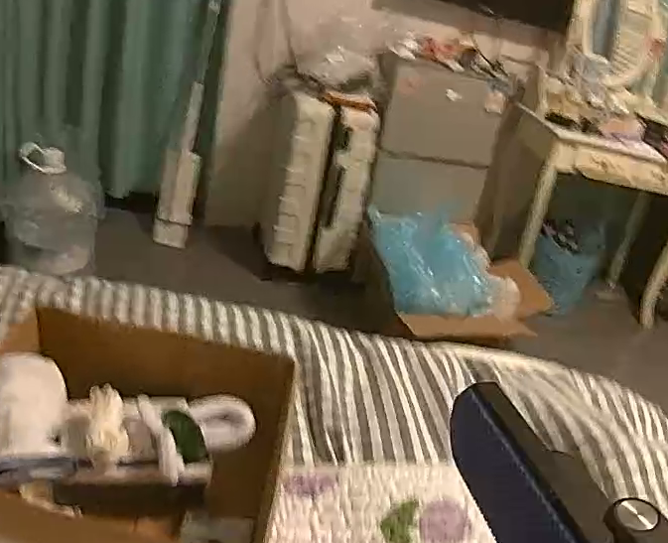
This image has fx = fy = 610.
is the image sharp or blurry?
It's fairly soft and blurry, with smeared fine detail.
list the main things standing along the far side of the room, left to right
clear water jug, white stick-like appliance, white suitcase, grey cabinet, vanity
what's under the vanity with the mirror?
A blue basket or bin with stuff in it is on the floor under the vanity.
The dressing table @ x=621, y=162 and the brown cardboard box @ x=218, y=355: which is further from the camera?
the dressing table
